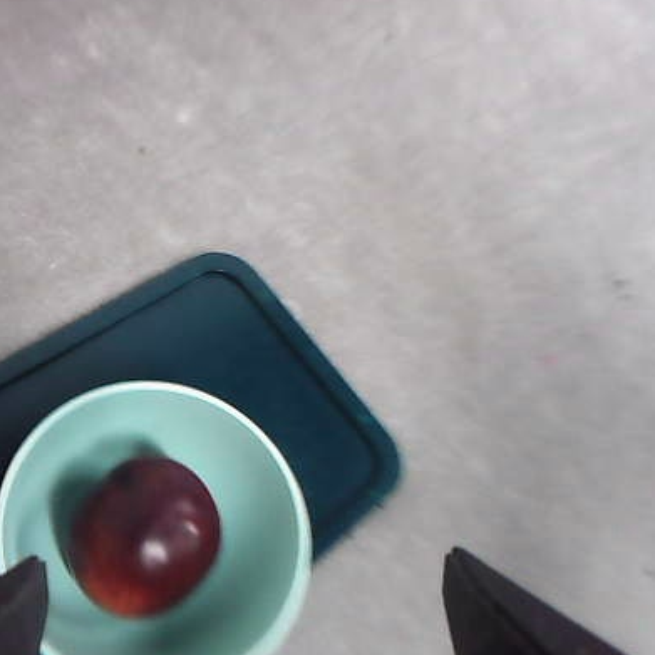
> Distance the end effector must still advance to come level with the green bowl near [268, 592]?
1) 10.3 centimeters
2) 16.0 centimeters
2) 16.0 centimeters
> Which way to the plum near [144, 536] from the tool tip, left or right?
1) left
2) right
1) left
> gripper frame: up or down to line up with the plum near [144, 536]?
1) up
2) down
2) down
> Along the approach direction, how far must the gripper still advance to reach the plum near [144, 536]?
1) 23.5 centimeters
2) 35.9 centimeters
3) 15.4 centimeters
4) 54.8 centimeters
3) 15.4 centimeters
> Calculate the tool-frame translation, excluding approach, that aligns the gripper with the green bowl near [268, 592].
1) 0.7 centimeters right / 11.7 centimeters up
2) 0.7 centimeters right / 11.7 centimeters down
2) 0.7 centimeters right / 11.7 centimeters down
